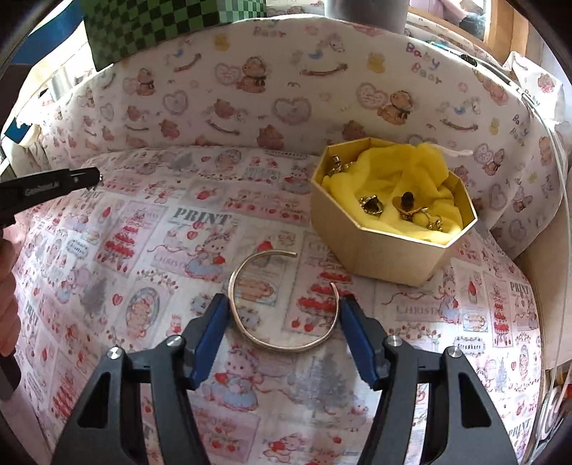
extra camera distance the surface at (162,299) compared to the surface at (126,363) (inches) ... 3
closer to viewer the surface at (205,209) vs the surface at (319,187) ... surface at (319,187)
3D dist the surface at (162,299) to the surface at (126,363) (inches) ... 3
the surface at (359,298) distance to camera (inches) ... 5
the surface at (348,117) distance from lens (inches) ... 7
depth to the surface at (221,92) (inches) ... 7
